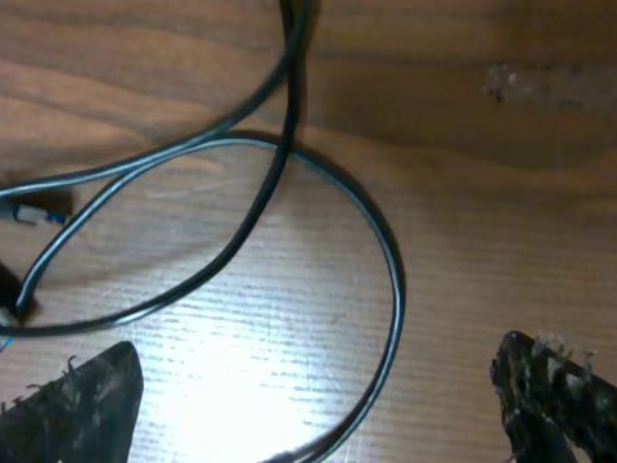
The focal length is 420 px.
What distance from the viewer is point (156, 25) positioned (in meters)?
0.160

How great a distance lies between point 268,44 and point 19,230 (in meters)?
0.129

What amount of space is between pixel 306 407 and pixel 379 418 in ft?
0.103

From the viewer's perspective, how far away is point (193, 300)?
17.3 centimetres

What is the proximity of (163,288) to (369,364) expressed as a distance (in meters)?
0.091

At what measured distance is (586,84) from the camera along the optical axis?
0.155 meters

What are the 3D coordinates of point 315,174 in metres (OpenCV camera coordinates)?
(0.003, -0.023, 0.165)

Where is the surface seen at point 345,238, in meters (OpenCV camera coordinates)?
(0.015, 0.003, 0.167)

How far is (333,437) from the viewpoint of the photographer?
17.8cm

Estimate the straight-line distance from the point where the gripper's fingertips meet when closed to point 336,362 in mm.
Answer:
82

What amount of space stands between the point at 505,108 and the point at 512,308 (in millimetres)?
78

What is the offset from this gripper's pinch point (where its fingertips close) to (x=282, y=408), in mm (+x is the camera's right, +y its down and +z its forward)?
(-11, 41, 83)

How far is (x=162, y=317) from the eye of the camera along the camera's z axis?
0.575 feet

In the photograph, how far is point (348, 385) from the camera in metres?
0.175

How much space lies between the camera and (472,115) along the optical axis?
0.521 feet

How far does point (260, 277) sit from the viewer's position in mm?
171

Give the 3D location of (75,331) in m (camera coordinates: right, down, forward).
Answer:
(-0.099, 0.042, 0.176)

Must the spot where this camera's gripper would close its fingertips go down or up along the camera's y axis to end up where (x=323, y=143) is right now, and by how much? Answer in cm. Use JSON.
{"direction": "up", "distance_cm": 6.9}

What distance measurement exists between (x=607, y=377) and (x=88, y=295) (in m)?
0.218

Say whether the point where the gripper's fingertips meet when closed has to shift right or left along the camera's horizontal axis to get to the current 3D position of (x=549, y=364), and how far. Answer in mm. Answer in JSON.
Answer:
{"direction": "right", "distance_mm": 45}

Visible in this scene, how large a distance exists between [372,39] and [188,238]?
0.106 meters

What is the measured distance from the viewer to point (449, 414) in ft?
0.572
